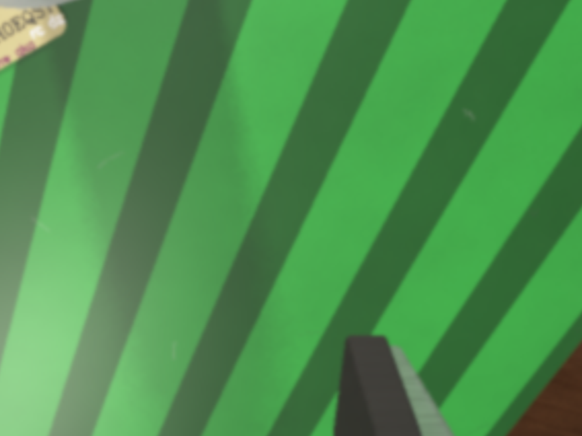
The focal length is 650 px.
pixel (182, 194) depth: 0.193 m
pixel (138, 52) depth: 0.170 m
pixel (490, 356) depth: 0.241 m
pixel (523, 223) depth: 0.214 m
